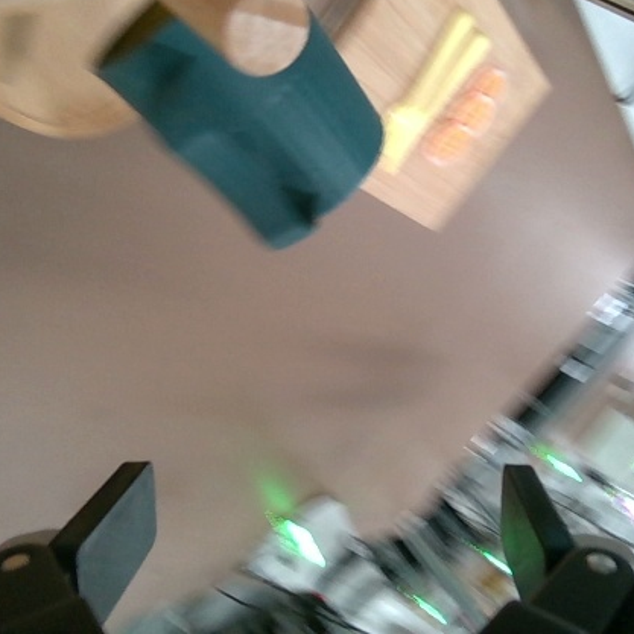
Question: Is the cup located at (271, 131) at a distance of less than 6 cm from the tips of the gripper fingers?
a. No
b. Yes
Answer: a

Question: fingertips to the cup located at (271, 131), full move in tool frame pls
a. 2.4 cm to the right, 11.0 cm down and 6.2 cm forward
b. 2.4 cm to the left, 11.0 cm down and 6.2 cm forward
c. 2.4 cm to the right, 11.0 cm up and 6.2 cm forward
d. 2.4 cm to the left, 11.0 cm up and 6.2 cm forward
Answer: d

